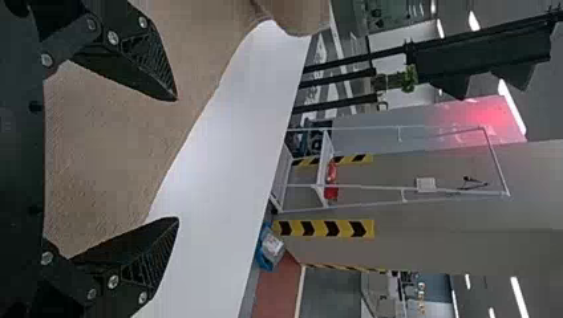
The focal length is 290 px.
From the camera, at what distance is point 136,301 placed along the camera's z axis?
15.8cm

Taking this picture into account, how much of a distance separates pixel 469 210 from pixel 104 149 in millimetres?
2108

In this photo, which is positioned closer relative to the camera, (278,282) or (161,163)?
(161,163)

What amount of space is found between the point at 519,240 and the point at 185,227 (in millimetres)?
2171

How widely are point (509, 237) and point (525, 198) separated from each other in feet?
0.871

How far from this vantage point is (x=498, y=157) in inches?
77.64

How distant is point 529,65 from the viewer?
1.754 m

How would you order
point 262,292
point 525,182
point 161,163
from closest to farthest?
point 161,163 → point 525,182 → point 262,292

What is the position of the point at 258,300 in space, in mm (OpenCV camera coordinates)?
(-203, 1052, 2116)

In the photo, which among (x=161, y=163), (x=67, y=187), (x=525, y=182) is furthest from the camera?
(x=525, y=182)

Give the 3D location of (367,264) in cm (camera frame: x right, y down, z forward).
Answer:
(70.1, 92.2, 247.8)

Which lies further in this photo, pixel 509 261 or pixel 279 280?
pixel 279 280

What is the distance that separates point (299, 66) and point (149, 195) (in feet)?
1.811

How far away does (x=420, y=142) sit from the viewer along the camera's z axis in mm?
2286

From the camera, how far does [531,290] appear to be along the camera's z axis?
14.602ft

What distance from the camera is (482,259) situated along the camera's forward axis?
6.722ft

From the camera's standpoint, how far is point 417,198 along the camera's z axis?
2023 millimetres

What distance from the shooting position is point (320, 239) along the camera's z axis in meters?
2.238

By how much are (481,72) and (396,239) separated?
123.9 centimetres

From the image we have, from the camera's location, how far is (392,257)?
7.509ft

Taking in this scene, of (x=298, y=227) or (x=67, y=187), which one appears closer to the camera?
(x=67, y=187)

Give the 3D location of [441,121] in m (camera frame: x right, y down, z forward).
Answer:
(1.291, -0.304, 2.378)

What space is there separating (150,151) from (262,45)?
1.140ft
